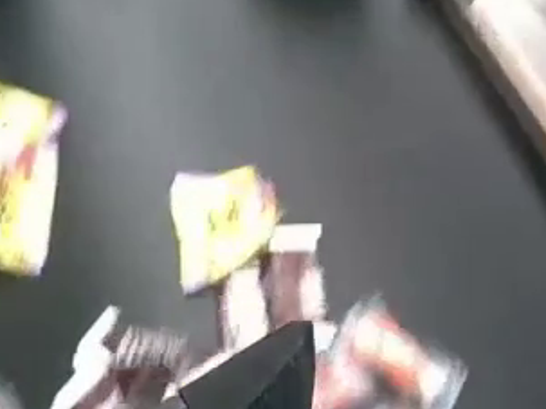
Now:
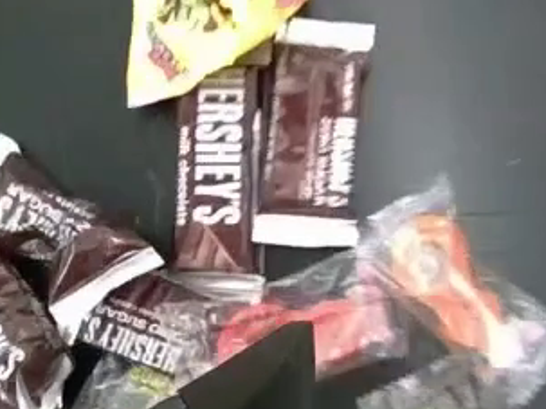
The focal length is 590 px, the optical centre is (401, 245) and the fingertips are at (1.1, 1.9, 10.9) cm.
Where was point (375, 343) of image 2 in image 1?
[358, 388]
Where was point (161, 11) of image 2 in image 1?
[206, 233]
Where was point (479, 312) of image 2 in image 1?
[412, 366]
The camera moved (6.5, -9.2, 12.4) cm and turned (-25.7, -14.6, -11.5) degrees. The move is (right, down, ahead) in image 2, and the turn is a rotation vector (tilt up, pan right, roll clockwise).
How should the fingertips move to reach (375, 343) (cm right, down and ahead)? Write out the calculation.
In image 1: (358, 388)
Lens distortion: small
With the camera's turn undone = (358, 388) rotated by (25.7, 14.6, 11.5) degrees = (510, 123)
Disparity in y = 123 - 343 = -220 px
Pixels from centre = 123 - 245 = -122 px
Depth = (focal length * move down - pixels from centre * move ahead) / disparity = (590 * (-9.2) - (-122) * 12.4) / (-220) = (-5428 - (-1512.8)) / (-220) = -3915.2 / (-220) = 17.8 cm
Right of the camera = (x - centre x) * depth / focal length = (375 - 401) * 17.8 / 590 = -0.8 cm
Down from the camera = (y - centre y) * depth / focal length = (343 - 245) * 17.8 / 590 = 3.0 cm
From the fingertips = (right, down, depth) - fingertips = (-0.8, 3.0, 17.8) - (1.1, 1.9, 10.9) = (-1.9, 1.1, 6.9) cm
Between the fingers? no
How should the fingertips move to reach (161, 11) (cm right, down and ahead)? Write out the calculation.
In image 1: (206, 233)
Lens distortion: small
With the camera's turn undone = (206, 233) rotated by (25.7, 14.6, 11.5) degrees = (385, -74)
Disparity in x = 385 - 161 = 224 px
Pixels from centre = 385 - 401 = -16 px
Depth = (focal length * move right - pixels from centre * move ahead) / disparity = (590 * 6.5 - (-16) * 12.4) / 224 = (3835 - (-198.4)) / 224 = 4033.4 / 224 = 18.0 cm
Right of the camera = (x - centre x) * depth / focal length = (161 - 401) * 18.0 / 590 = -7.3 cm
Down from the camera = (y - centre y) * depth / focal length = (11 - 245) * 18.0 / 590 = -7.1 cm
From the fingertips = (right, down, depth) - fingertips = (-7.3, -7.1, 18.0) - (1.1, 1.9, 10.9) = (-8.4, -9.0, 7.1) cm
Between the fingers? no
